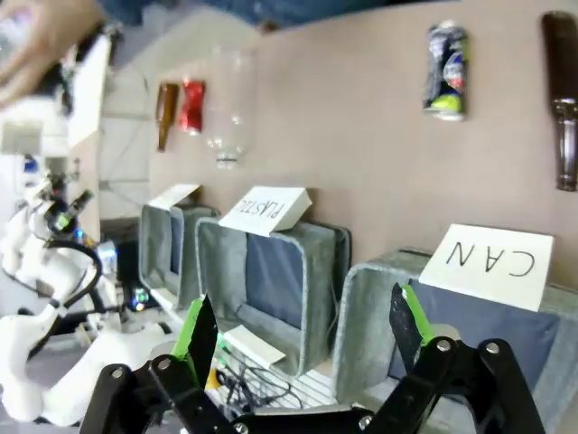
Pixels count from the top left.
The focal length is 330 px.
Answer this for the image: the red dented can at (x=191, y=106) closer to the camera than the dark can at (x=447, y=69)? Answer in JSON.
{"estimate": false}

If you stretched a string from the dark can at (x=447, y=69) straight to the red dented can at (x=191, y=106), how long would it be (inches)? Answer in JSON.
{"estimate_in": 23.1}

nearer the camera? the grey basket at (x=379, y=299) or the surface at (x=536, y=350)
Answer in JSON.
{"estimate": "surface at (x=536, y=350)"}

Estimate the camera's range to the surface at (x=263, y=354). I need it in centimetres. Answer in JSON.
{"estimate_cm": 52.2}

